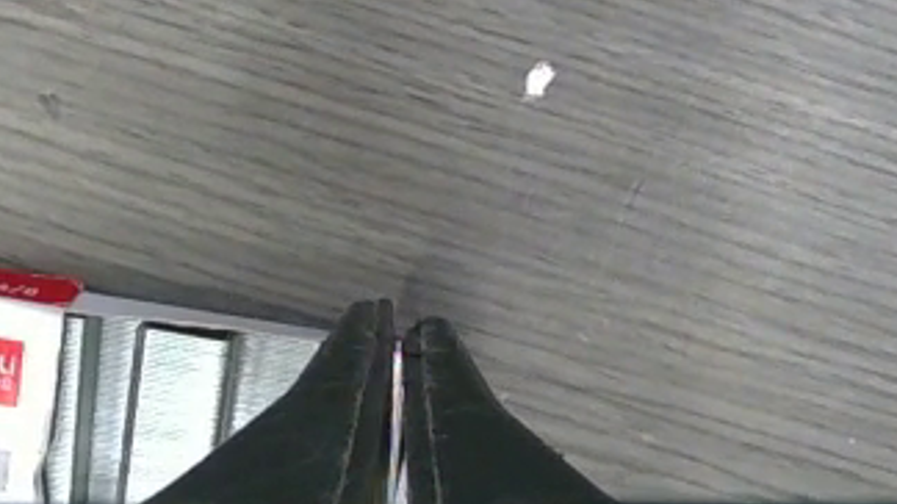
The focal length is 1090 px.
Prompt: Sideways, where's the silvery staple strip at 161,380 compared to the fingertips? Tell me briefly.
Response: Looks like 34 mm to the left.

